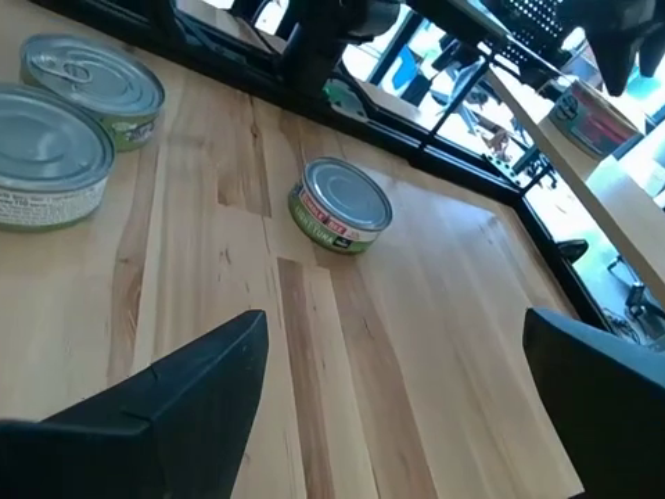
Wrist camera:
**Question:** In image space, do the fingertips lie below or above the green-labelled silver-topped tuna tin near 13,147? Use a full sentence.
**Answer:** In the picture, the fingertips are below the green-labelled silver-topped tuna tin near 13,147.

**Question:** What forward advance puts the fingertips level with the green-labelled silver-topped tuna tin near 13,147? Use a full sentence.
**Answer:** The axial distance from the jaws to the green-labelled silver-topped tuna tin near 13,147 is 139 millimetres.

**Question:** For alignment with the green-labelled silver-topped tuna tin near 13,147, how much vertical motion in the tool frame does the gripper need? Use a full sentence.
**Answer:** On the wrist cam picture, the green-labelled silver-topped tuna tin near 13,147 is away from where the fingers aim, vertically, by 24 millimetres up.

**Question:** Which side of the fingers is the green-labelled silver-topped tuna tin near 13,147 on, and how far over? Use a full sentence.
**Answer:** The sideways correction needed to align the end effector with the green-labelled silver-topped tuna tin near 13,147 is 191 millimetres left.

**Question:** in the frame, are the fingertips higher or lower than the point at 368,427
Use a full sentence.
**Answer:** In the frame, the fingertips appear higher than the point at 368,427.

